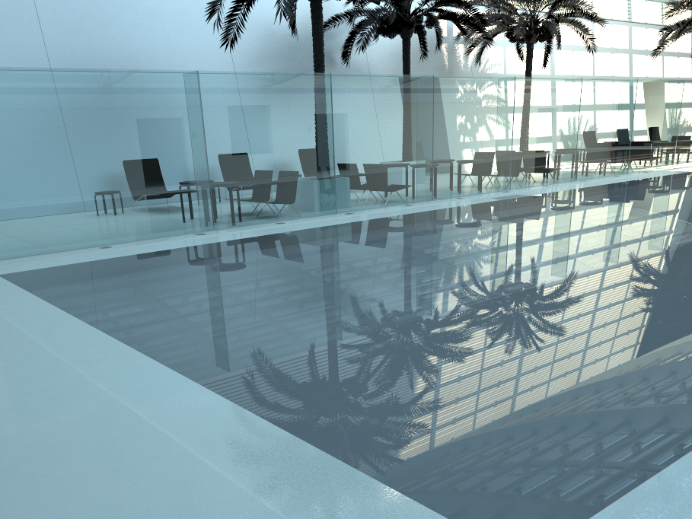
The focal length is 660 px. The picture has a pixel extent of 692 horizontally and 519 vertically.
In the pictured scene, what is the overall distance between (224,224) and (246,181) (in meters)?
0.90

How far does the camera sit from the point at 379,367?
4.86 m

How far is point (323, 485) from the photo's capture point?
315cm

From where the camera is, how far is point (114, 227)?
11146 millimetres

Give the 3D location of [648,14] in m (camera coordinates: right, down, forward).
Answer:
(14.32, -11.37, 34.23)

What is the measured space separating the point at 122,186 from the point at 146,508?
29.5 ft

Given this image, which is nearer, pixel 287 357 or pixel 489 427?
pixel 489 427

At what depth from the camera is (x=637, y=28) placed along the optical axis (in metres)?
33.4

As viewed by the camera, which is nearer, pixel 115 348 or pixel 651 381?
pixel 651 381

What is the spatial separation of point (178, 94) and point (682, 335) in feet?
29.5

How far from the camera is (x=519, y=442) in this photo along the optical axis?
3.57 meters

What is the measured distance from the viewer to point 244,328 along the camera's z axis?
6.05 metres

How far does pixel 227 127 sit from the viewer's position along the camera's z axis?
12.3m

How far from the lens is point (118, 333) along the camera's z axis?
6040mm

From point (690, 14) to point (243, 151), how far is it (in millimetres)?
32566

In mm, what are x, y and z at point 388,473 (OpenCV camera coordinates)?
(220, 1088, 3270)

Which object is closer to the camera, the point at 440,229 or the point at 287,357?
the point at 287,357

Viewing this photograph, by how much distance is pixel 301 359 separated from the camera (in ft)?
16.8

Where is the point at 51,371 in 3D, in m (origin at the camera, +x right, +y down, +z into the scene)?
(-2.22, 0.84, 4.92)

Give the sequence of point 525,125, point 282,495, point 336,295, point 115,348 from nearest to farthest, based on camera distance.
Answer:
point 282,495
point 115,348
point 336,295
point 525,125

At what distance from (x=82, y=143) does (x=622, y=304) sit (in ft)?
27.2

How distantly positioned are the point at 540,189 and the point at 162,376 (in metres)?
14.5

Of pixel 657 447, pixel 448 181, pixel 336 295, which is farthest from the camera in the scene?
pixel 448 181
